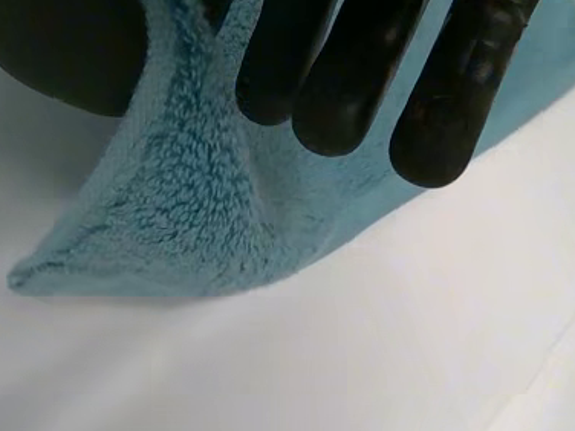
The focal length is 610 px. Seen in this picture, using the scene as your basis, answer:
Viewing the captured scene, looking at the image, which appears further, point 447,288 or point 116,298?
point 447,288

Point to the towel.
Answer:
[190, 205]

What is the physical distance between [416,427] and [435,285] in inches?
2.48

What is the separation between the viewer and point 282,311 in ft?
0.756

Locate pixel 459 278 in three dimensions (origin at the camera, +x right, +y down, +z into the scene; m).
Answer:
(0.083, 0.030, 0.301)

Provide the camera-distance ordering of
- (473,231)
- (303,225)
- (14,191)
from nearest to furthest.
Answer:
(14,191)
(303,225)
(473,231)

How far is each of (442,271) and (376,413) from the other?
7.5 centimetres

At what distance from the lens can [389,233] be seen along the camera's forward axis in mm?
272

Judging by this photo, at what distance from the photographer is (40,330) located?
6.89 inches

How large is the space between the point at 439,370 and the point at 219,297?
0.123m

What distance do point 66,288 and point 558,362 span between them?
279 millimetres

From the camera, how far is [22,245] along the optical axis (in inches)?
6.87

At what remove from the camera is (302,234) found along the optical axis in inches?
9.24

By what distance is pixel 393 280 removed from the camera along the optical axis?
27.1 cm

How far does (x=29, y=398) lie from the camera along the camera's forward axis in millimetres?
171

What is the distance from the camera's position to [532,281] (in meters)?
0.340

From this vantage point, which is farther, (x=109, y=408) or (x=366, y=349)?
(x=366, y=349)

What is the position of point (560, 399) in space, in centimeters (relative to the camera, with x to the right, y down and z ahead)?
(14.7, 9.9, 34.4)
